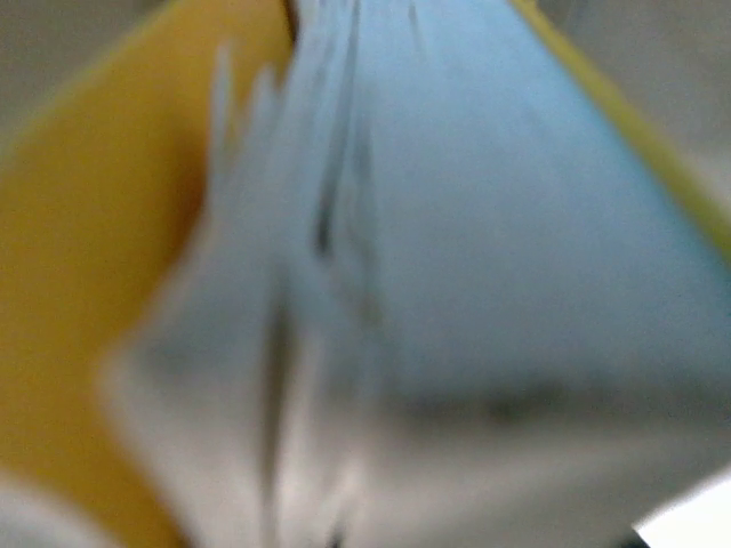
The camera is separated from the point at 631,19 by 6.0 inches.
